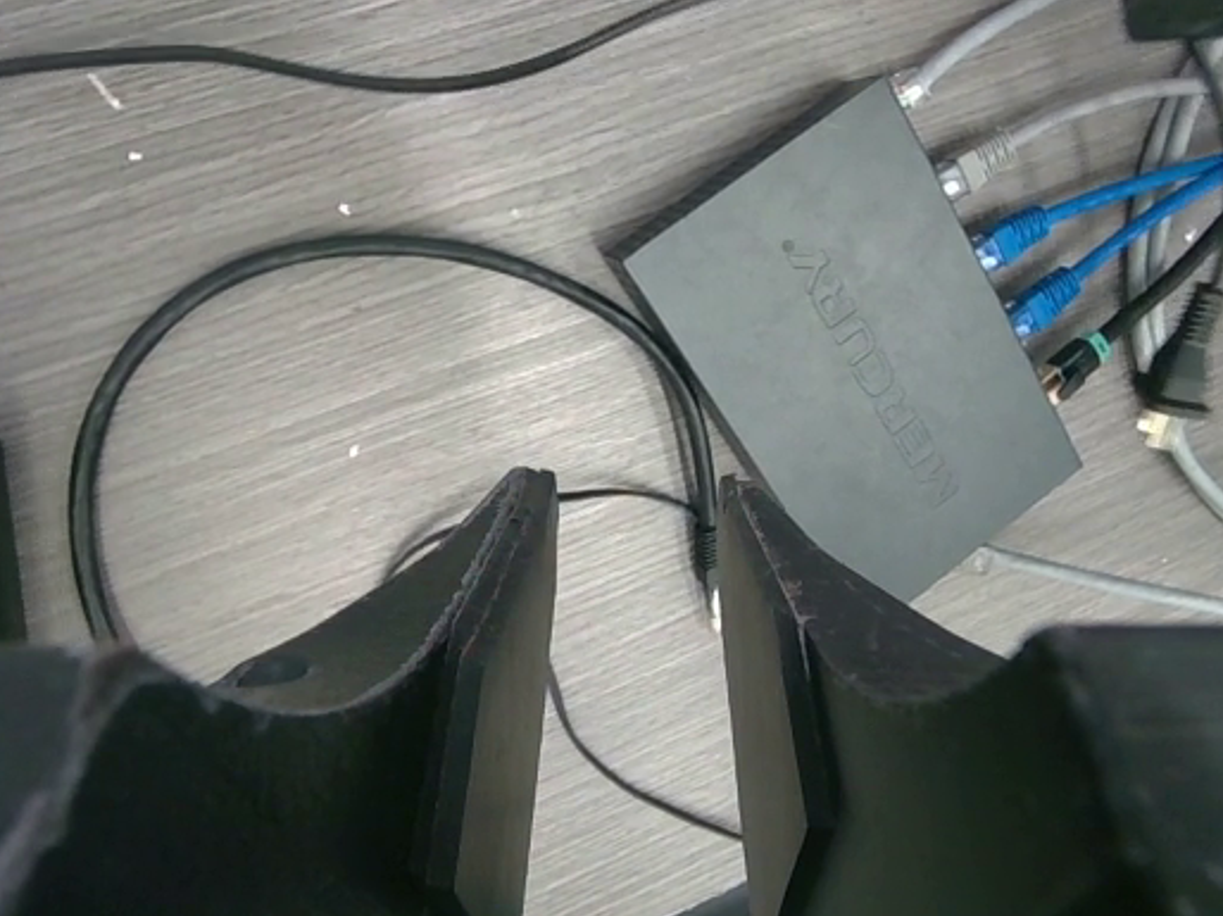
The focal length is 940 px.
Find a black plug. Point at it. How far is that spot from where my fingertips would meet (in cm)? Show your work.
Where the fingertips would meet: at (633, 491), depth ≈ 14.9 cm
Black plug: at (1171, 389), depth ≈ 35.4 cm
Ahead = object depth - fingertip depth = 35.4 - 14.9 = 20.5 cm
Right of the fingertips ≈ 20.1 cm
Down from the fingertips ≈ -1.3 cm
Straight-line distance = √(ahead² + right² + down²) = √(20.5² + 20.1² + (-1.3)²) = 28.7 cm
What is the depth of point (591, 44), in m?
0.279
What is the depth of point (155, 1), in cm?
24.6
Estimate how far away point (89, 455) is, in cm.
26.1
